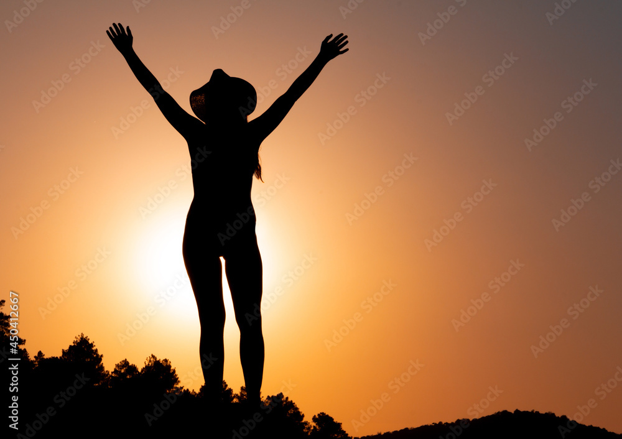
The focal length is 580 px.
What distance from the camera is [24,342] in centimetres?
1814

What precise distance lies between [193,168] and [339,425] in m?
17.2

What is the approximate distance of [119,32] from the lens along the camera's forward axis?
6.65 meters

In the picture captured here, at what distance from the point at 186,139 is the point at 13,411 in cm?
390

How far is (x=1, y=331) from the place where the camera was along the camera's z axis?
2122 centimetres

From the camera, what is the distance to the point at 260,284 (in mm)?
6449

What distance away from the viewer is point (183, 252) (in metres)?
6.45

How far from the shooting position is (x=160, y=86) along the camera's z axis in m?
6.42

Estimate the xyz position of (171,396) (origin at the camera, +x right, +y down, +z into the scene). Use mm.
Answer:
(-1830, 2319, 7629)

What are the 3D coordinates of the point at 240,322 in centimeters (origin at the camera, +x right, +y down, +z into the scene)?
(-77, 112, 634)

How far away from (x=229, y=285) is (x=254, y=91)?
225 cm

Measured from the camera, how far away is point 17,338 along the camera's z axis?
28.9 ft

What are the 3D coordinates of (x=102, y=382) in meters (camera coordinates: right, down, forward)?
(-5.07, 3.98, 14.19)

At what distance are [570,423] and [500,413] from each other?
146cm

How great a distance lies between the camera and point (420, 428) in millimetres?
15727

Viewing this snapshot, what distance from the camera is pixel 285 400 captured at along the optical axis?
1349cm

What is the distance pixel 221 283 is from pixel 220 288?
0.20 feet
